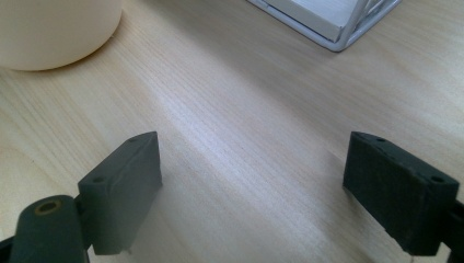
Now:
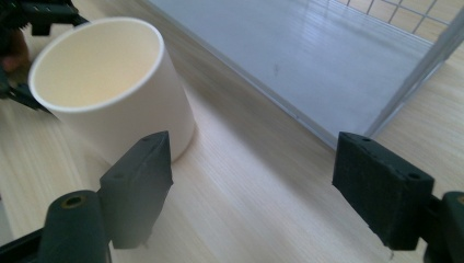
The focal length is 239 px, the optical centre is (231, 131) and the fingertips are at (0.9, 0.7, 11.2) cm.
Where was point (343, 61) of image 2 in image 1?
out of view
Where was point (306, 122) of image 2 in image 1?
[282, 9]
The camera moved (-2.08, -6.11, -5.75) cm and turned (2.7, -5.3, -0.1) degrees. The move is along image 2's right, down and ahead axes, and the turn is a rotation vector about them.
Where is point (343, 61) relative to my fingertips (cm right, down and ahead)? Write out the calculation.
Same point in image 1: out of view, so can't triangulate
Estimated depth ≈ 22.8 cm
Right of the camera = (x - centre x) * depth / focal length = (343 - 231) * 22.8 / 239 = 10.7 cm
Down from the camera = (y - centre y) * depth / focal length = (61 - 131) * 22.8 / 239 = -6.7 cm
From the fingertips = (right, down, depth) - fingertips = (10.7, -6.7, 22.8) - (0.9, 0.7, 11.2) = (9.8, -7.4, 11.6) cm
Between the fingers? no
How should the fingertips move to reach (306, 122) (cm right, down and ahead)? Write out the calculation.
Same point in image 1: (282, 9)
Lens distortion: small
Without the rotation = (282, 9) rotated by (-2.7, 5.3, 0.1) degrees = (304, 20)
Disparity in y = 20 - 122 = -102 px
Pixels from centre = 20 - 131 = -111 px
Depth = (focal length * move down - pixels from centre * move ahead) / disparity = (239 * (-6.11) - (-111) * (-5.75)) / (-102) = (-1460.29 - 638.25) / (-102) = -2098.54 / (-102) = 20.6 cm
Right of the camera = (x - centre x) * depth / focal length = (306 - 231) * 20.6 / 239 = 6.5 cm
Down from the camera = (y - centre y) * depth / focal length = (122 - 131) * 20.6 / 239 = -0.8 cm
From the fingertips = (right, down, depth) - fingertips = (6.5, -0.8, 20.6) - (0.9, 0.7, 11.2) = (5.6, -1.5, 9.4) cm
Between the fingers? no
